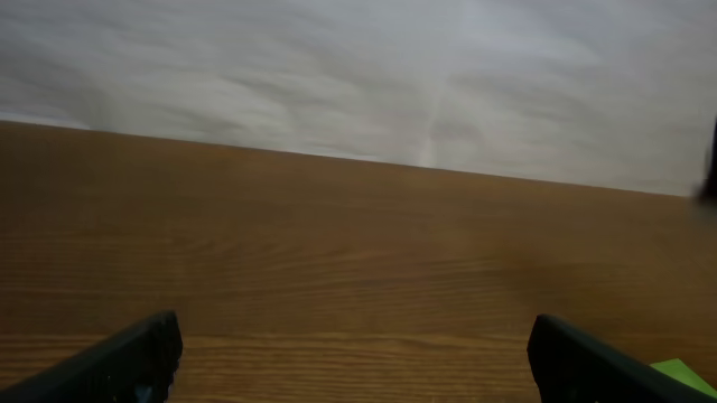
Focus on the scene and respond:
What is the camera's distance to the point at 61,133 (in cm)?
54.0

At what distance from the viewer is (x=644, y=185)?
77.9 cm

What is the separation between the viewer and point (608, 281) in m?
0.461

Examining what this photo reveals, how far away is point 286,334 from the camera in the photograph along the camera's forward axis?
1.000ft

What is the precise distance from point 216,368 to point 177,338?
0.196 metres

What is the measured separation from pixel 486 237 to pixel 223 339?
36.2cm

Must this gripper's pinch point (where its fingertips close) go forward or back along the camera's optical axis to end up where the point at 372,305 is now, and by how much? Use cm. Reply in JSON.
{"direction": "forward", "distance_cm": 25.5}

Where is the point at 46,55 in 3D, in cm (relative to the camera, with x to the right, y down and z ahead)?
(-42.7, -20.7, 50.6)

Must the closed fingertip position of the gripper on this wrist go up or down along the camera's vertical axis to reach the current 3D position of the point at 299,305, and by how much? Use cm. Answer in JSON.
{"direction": "down", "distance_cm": 5.9}

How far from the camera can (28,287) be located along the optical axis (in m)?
0.299

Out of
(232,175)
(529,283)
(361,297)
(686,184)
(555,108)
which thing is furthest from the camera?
(686,184)

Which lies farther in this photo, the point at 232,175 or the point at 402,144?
the point at 402,144

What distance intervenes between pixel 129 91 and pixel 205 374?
46.9cm

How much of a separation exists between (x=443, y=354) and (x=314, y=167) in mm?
366

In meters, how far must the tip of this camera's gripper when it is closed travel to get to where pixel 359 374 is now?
0.212

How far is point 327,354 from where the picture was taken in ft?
0.969

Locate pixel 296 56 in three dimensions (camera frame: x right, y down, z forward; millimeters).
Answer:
(-83, -224, 556)

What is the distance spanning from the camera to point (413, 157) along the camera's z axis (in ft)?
2.202

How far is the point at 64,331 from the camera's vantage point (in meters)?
0.271

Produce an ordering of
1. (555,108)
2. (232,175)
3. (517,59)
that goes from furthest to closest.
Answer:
1. (555,108)
2. (517,59)
3. (232,175)

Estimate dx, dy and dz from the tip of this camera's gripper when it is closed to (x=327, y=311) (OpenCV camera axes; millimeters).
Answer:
(-21, 65, 237)

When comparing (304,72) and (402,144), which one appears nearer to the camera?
(304,72)

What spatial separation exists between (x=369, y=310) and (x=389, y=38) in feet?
1.373

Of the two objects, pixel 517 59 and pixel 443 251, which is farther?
pixel 517 59

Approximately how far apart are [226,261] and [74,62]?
15.87 inches

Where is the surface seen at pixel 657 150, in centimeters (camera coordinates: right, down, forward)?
(62.6, -10.6, 73.5)

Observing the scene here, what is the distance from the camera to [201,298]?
12.64 inches
